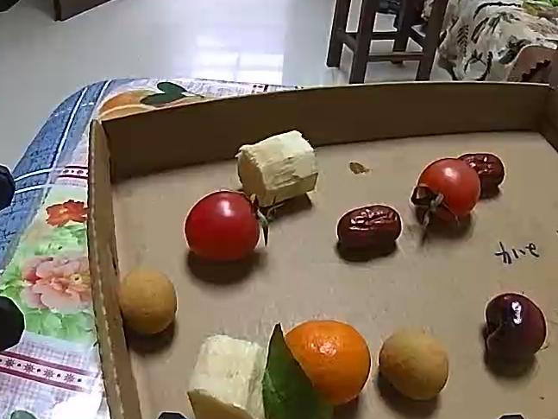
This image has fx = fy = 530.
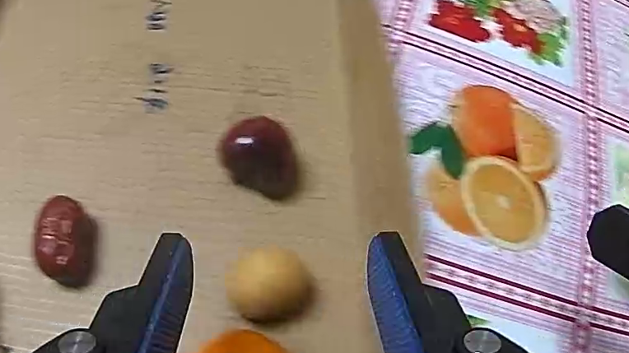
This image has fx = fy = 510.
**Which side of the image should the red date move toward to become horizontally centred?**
right

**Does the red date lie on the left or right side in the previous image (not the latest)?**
right

